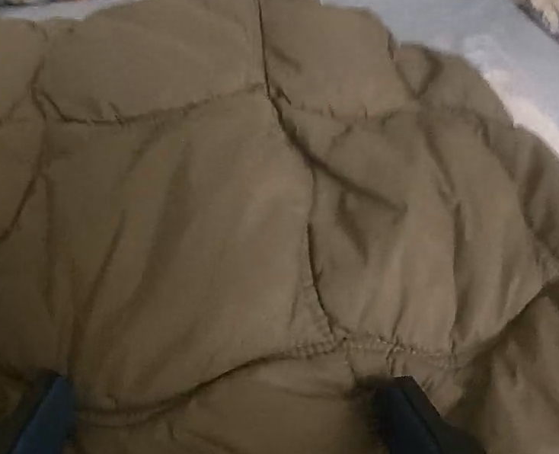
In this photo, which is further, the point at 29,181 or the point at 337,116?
the point at 337,116

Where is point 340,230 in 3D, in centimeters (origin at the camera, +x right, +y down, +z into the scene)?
(1.6, 0.1, 12.6)

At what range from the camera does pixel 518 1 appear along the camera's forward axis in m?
0.594

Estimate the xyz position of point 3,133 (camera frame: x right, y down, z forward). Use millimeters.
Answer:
(-95, -34, 141)

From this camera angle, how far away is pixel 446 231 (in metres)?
0.136

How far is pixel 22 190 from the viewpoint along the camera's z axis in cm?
13.0

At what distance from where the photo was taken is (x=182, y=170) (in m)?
0.131

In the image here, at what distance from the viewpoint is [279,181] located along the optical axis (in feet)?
0.434

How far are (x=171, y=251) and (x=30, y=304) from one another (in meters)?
0.041

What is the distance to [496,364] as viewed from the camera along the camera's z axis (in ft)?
0.391

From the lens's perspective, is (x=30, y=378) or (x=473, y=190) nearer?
(x=30, y=378)

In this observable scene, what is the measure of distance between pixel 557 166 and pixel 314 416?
6.02 inches

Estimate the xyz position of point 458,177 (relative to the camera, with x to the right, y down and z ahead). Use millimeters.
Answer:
(62, -18, 154)

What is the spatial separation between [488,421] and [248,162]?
0.323 feet

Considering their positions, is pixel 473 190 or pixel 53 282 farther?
pixel 473 190

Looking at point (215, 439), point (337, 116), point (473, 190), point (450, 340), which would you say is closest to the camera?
point (215, 439)

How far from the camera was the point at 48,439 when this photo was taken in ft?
0.263

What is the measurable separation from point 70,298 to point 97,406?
1.16 inches

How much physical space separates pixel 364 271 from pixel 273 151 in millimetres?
48

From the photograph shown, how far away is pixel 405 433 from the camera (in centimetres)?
9.0

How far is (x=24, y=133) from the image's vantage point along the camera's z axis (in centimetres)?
14.3

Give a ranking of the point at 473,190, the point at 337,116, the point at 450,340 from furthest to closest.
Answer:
the point at 337,116, the point at 473,190, the point at 450,340

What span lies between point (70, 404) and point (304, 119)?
119 millimetres
